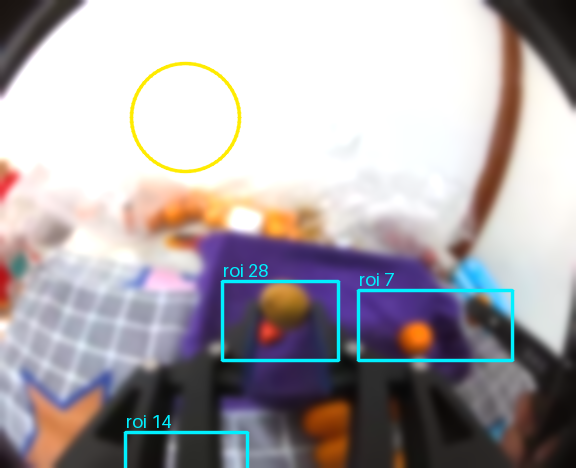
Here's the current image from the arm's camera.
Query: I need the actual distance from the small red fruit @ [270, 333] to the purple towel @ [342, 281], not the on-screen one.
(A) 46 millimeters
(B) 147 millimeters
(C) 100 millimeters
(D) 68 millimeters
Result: (B)
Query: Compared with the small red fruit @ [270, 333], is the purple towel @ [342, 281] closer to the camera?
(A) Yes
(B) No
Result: (B)
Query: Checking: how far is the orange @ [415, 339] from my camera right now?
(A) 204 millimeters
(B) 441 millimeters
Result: (A)
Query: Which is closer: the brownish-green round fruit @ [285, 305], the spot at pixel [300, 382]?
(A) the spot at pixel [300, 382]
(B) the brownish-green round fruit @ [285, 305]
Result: (B)
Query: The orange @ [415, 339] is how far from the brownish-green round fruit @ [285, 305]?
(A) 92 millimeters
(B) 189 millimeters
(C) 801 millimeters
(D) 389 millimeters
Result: (B)
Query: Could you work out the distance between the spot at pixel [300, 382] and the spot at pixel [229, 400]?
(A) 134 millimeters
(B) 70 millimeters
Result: (B)
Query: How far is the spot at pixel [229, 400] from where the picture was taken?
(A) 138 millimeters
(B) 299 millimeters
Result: (A)
